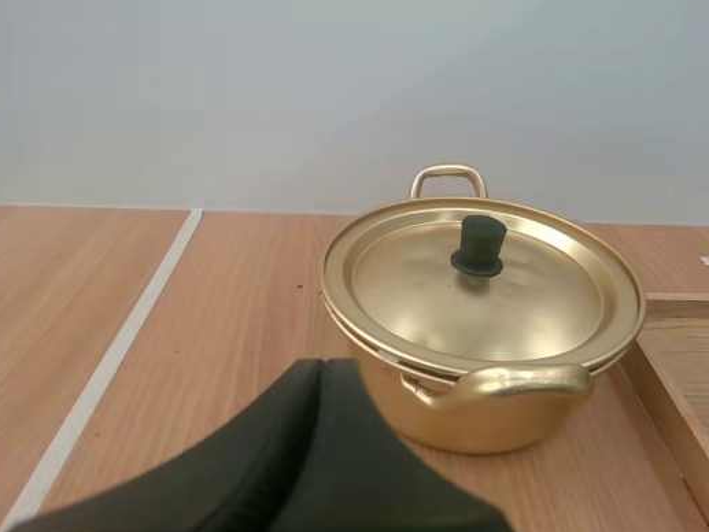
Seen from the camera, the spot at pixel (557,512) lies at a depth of 0.244 m.
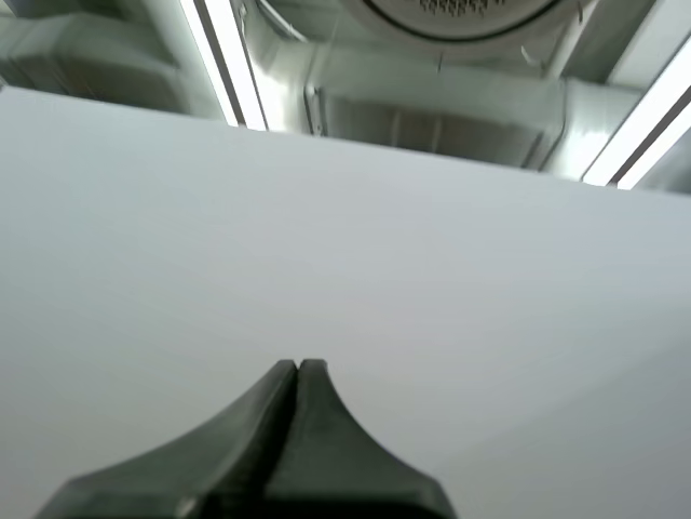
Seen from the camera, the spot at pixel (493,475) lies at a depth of 0.451 m.
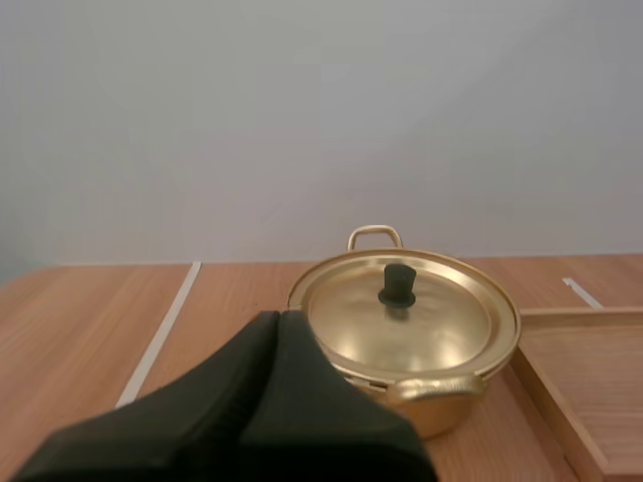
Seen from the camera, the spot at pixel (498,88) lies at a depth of 0.421 m.
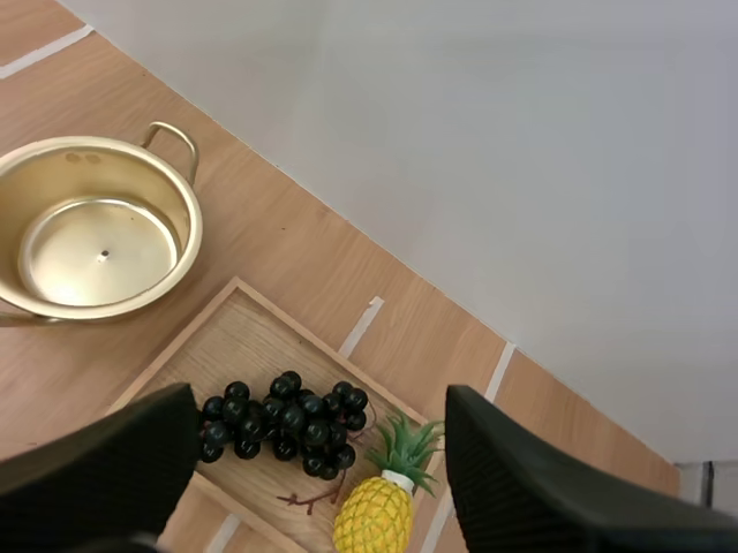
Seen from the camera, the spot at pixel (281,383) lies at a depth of 0.379 m.
